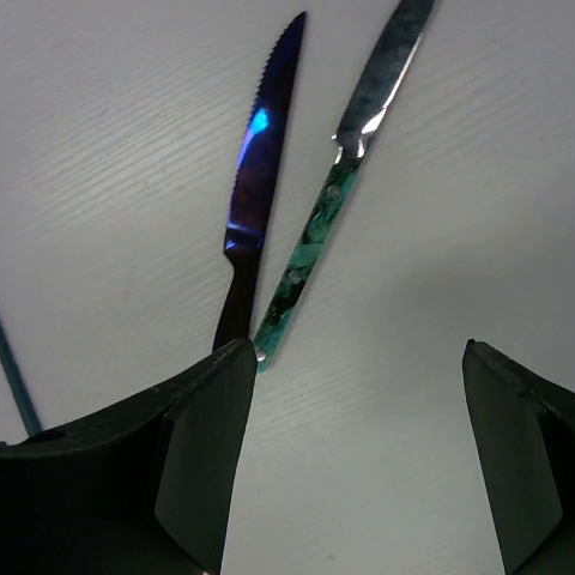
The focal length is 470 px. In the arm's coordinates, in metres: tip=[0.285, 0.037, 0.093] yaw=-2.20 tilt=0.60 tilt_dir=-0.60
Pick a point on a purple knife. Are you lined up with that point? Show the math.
Purple knife: pixel (259, 179)
Where the gripper would land, going straight down: (363, 281)
Error right in the image ≈ -0.049 m
Error up in the image ≈ 0.051 m
Image right, in the arm's axes = (cos(yaw), sin(yaw)) = (cos(-2.20), sin(-2.20)) = (-0.589, -0.808)
Image up, in the arm's axes = (-sin(yaw), cos(yaw)) = (0.808, -0.589)
Move = error right × image right + error up × image up = -0.049 × (-0.589, -0.808) + 0.051 × (0.808, -0.589) = (0.070, 0.010) m
Target = tip + move = (0.285, 0.037) + (0.070, 0.010) = (0.355, 0.047) m
Length of the move = √(0.070² + 0.010²) = 0.071 m
Lined up (within 0.02 m)? 0.071 ≥ 0.02, so no
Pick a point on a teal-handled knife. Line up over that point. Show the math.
Teal-handled knife: pixel (330, 217)
Where the gripper would land, going straight down: (363, 281)
Error right in the image ≈ -0.016 m
Error up in the image ≈ 0.032 m
Image right, in the arm's axes = (cos(yaw), sin(yaw)) = (cos(-2.20), sin(-2.20)) = (-0.589, -0.808)
Image up, in the arm's axes = (-sin(yaw), cos(yaw)) = (0.808, -0.589)
Move = error right × image right + error up × image up = -0.016 × (-0.589, -0.808) + 0.032 × (0.808, -0.589) = (0.035, -0.006) m
Target = tip + move = (0.285, 0.037) + (0.035, -0.006) = (0.320, 0.031) m
Length of the move = √(0.035² + (-0.006)²) = 0.036 m
Lined up before moving (within 0.02 m)? 0.036 ≥ 0.02, so no
